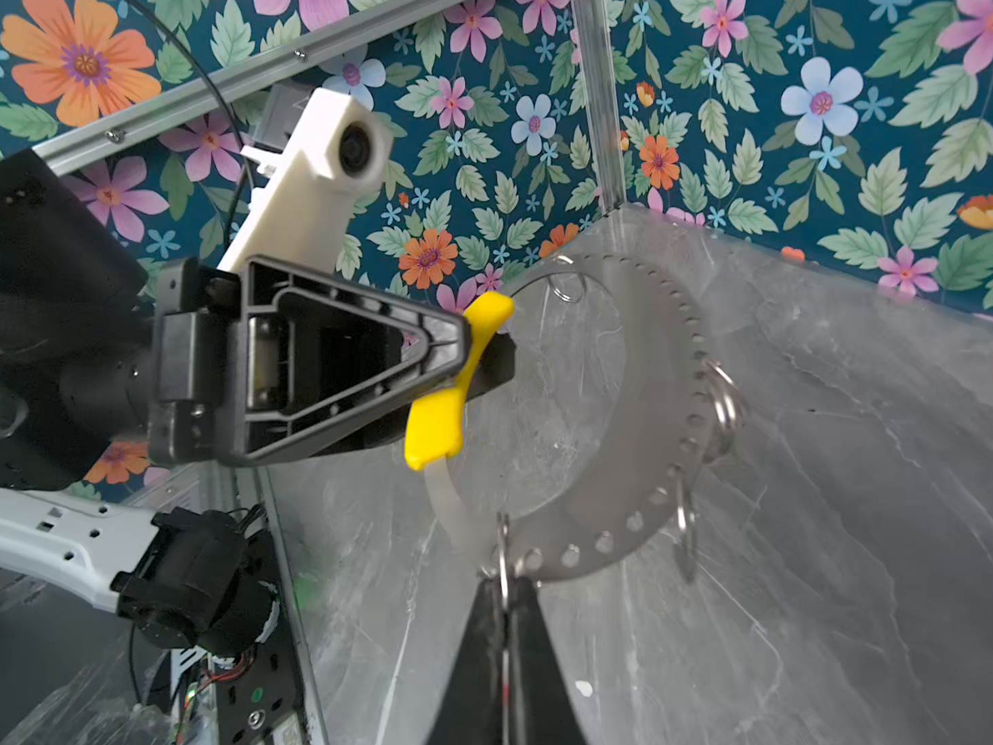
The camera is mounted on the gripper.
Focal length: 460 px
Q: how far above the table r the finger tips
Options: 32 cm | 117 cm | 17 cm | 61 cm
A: 32 cm
